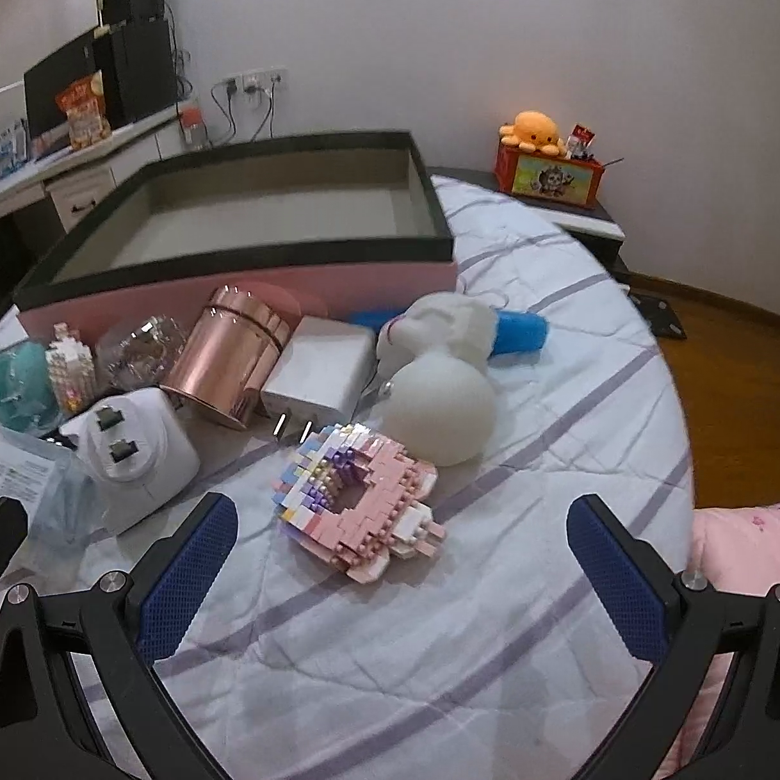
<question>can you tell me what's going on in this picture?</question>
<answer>a gripper with two blue-padded fingers is over a table holding a pink toy brick model, white plug adapters, a shiny copper-colored canister, a white rounded figure and a big open box, with a desk and an orange octopus plush in the background.</answer>
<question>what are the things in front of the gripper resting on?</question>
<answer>a white quilted cloth with purple-grey stripes</answer>
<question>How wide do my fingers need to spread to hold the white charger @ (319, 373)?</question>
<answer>About 4.1 centimeters</answer>
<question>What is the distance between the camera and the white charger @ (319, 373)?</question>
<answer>About 17.1 centimeters</answer>
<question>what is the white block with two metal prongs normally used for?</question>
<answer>it plugs into a wall socket to power or charge electronic devices.</answer>
